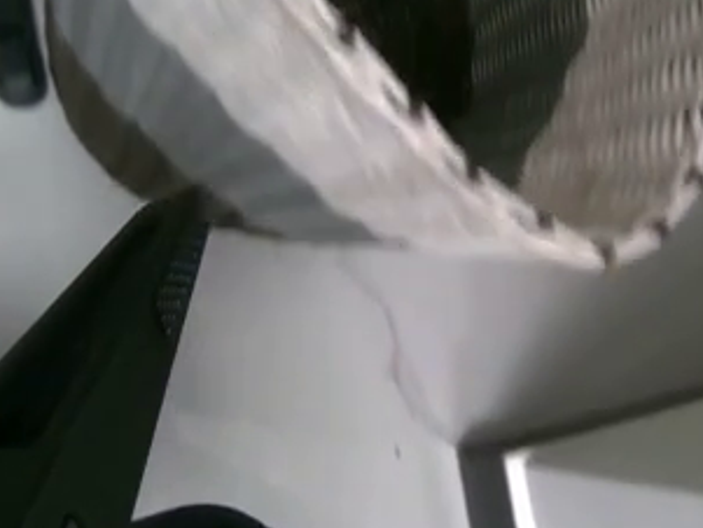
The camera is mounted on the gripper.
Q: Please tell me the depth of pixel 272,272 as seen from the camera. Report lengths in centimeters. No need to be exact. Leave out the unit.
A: 69
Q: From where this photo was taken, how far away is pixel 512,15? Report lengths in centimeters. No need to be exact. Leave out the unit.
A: 55
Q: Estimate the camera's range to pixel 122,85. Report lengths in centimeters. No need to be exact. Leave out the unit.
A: 47
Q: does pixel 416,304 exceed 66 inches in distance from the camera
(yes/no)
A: No
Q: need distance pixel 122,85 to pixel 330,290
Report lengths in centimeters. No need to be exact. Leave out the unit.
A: 30
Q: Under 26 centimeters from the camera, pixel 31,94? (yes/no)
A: No
